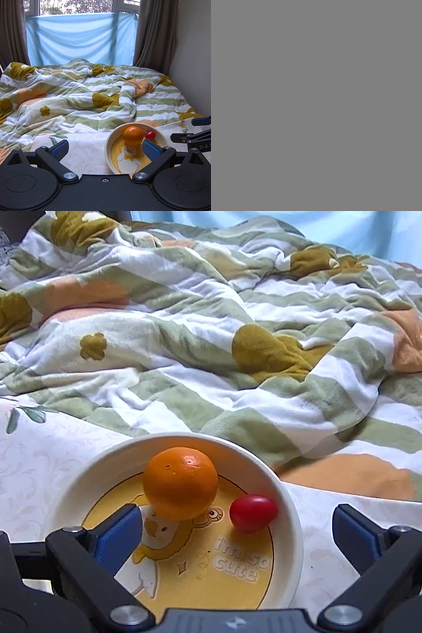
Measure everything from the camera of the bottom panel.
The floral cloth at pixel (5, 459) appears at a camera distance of 13.4 inches.
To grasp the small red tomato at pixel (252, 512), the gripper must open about 1.4 inches.
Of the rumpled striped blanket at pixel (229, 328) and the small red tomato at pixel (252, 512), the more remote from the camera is the rumpled striped blanket.
